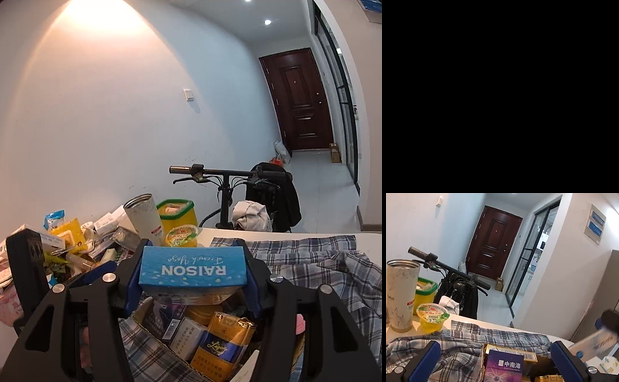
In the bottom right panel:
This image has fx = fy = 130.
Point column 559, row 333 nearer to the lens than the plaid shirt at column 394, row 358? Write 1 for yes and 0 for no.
0
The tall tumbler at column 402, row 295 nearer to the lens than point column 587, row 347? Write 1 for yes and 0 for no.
0
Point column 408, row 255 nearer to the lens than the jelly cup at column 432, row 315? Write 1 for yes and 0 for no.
0
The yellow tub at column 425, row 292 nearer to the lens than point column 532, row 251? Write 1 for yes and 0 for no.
1
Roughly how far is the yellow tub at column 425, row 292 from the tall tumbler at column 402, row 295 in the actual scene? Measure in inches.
4 inches.
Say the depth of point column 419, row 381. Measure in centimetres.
6 centimetres.
